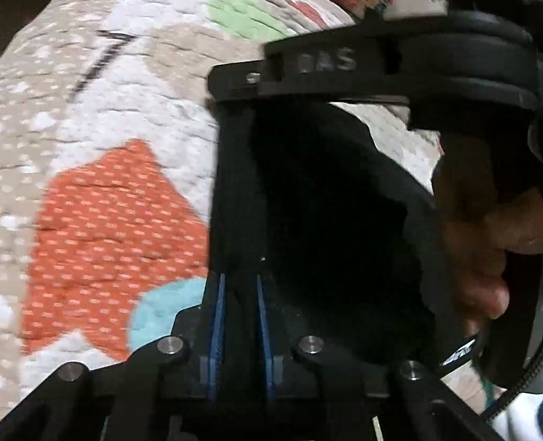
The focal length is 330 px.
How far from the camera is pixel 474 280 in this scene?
0.105 m

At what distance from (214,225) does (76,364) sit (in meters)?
0.092

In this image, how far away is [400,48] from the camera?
0.213 ft

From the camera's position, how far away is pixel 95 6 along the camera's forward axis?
164 millimetres

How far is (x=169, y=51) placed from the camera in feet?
0.564

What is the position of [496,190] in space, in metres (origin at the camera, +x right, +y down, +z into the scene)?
(0.077, -0.009, 0.092)

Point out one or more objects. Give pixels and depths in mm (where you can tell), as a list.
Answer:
- patterned quilt [93, 209]: 120 mm
- black pants [326, 240]

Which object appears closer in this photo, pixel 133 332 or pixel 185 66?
pixel 133 332

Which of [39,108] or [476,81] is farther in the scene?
[39,108]

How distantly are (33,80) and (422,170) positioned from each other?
404 mm

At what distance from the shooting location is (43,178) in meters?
0.113

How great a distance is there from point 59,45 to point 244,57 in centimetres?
12.7

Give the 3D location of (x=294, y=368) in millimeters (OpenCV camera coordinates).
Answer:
(6, 37, 77)

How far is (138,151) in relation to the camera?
5.52 inches

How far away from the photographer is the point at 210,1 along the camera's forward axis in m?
0.217

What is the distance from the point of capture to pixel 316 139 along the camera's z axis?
20.6 centimetres

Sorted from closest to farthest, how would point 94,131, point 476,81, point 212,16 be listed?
point 476,81 < point 94,131 < point 212,16

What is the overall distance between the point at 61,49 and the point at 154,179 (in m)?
0.106
